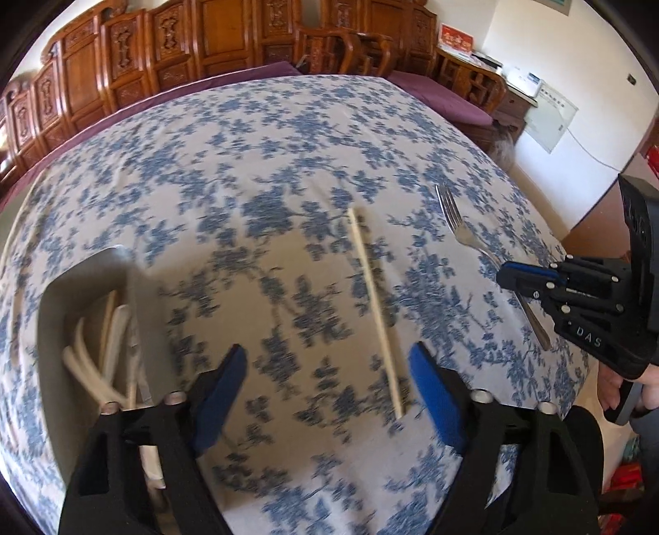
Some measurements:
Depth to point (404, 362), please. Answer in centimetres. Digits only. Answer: 18.3
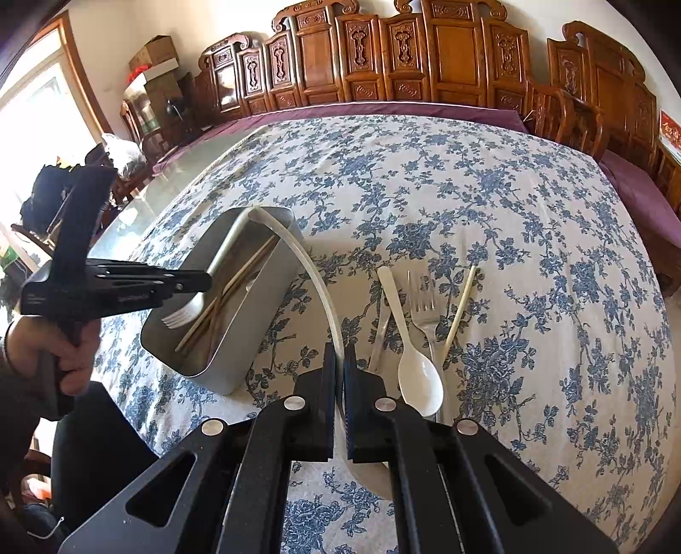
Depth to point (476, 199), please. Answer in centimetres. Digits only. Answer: 31.7
